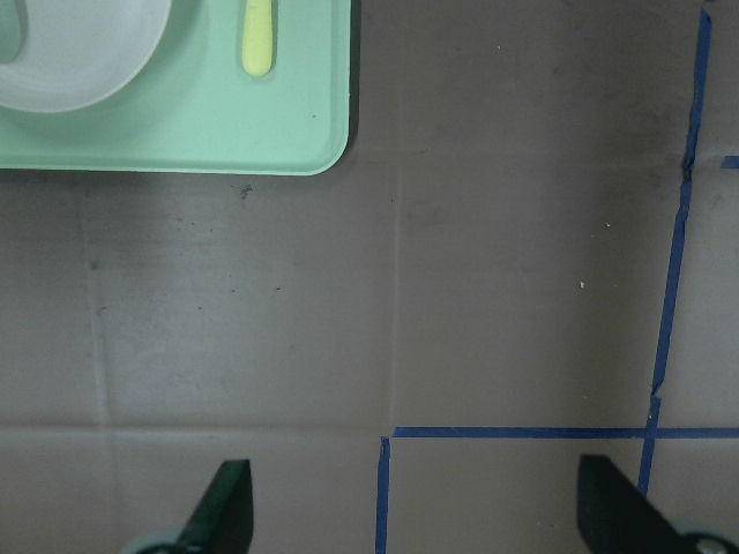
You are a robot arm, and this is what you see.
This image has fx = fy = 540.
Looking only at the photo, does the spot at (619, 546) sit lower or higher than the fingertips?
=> lower
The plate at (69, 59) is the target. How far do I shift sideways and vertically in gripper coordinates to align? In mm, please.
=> left: 239mm, up: 193mm
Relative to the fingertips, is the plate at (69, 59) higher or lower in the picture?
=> higher
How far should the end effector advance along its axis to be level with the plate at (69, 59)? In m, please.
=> about 0.262m
